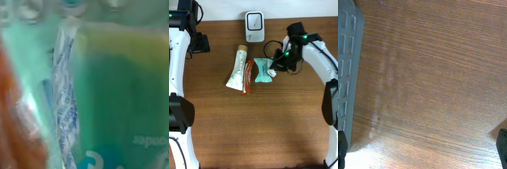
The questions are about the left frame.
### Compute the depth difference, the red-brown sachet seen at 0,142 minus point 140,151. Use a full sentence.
Depth-wise, the red-brown sachet seen at 0,142 exceeds point 140,151 by 13.2 cm.

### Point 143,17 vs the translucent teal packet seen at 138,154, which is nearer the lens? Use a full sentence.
From the camera's viewpoint, the closer of point 143,17 and the translucent teal packet seen at 138,154 is the translucent teal packet seen at 138,154.

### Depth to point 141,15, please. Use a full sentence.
Relative to the camera, point 141,15 sits at a depth of 11.3 cm.

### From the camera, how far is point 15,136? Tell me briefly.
Along the camera's viewing axis, point 15,136 is 19.7 cm out.

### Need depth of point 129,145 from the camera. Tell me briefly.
Point 129,145 appears at a camera distance of 6.9 cm.

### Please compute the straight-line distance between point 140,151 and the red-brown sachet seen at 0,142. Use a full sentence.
The distance separating point 140,151 and the red-brown sachet seen at 0,142 is roughly 14.7 cm.

